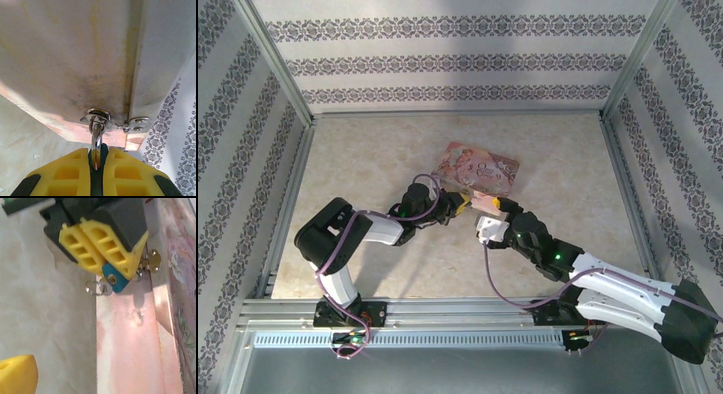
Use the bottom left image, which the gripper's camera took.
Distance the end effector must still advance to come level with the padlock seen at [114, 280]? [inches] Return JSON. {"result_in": 3.7}
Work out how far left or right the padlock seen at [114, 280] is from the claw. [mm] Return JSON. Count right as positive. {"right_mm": -13}
